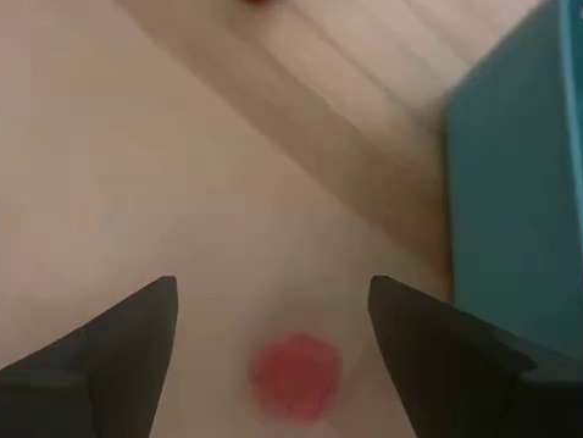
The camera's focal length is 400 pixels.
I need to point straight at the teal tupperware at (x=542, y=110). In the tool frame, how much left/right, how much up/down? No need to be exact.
right by 7 centimetres; up by 5 centimetres
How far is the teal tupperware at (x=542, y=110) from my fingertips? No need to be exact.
9 centimetres
